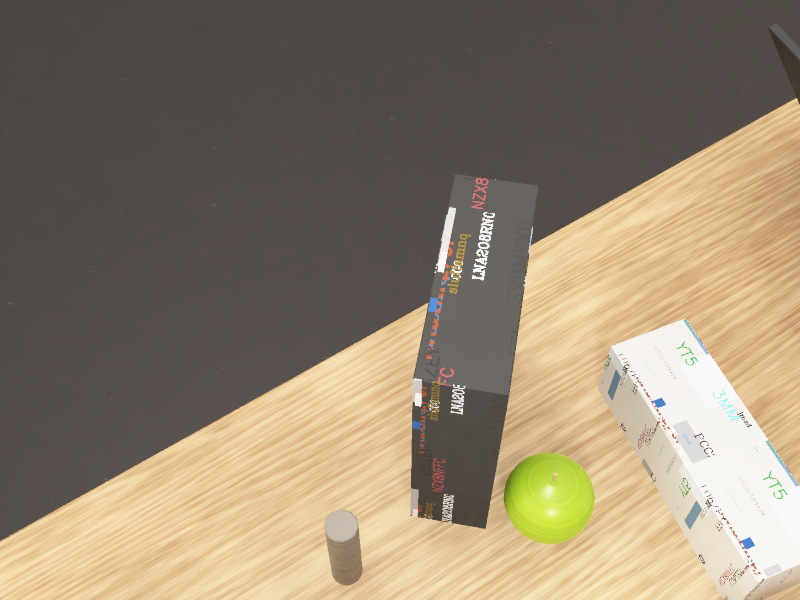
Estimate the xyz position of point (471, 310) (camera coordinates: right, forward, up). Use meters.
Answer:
(0.045, 0.640, -0.007)

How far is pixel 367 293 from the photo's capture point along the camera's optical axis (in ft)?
5.738

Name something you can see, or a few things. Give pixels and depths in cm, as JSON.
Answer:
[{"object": "cylinder", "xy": [344, 546], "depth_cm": 69.1}]

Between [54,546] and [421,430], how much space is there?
312mm

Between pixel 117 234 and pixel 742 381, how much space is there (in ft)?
4.139

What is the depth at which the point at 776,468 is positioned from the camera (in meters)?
0.735

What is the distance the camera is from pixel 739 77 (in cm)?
204.2

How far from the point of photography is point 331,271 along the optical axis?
1775 millimetres

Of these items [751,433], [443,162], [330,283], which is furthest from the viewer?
[443,162]

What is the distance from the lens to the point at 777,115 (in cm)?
102.5

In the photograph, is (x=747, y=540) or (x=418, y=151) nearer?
(x=747, y=540)

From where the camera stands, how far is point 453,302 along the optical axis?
64.4 centimetres

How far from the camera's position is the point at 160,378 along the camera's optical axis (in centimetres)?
165.6

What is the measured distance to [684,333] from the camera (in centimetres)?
79.9

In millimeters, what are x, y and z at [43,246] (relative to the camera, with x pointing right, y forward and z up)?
(-628, 1807, 94)

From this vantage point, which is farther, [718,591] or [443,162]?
[443,162]

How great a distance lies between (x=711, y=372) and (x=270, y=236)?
45.33 inches

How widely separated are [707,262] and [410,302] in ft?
2.811
